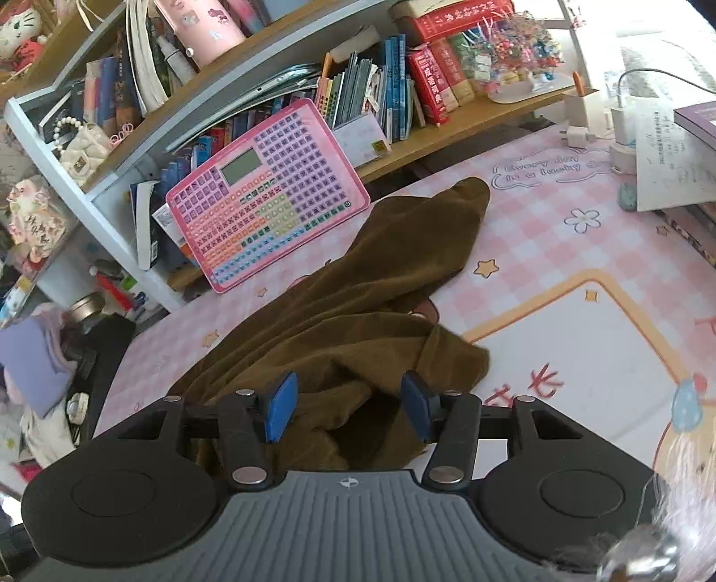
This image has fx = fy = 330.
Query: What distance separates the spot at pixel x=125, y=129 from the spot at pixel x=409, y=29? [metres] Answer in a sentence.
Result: My estimate is 0.544 meters.
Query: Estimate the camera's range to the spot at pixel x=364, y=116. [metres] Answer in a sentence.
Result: Its depth is about 0.495 meters.
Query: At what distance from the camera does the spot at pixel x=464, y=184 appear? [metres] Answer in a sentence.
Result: The spot at pixel x=464, y=184 sits about 0.350 meters away.
